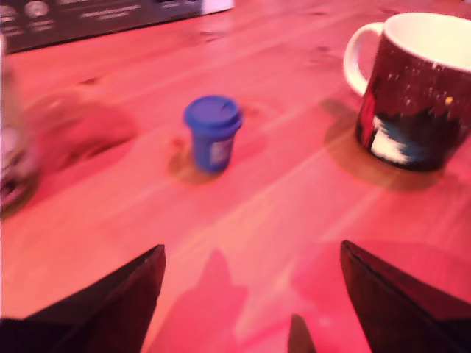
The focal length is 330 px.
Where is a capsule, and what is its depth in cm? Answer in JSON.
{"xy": [212, 134], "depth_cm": 18.7}
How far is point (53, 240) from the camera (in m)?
0.175
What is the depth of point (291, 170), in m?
0.225
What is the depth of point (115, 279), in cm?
9.9
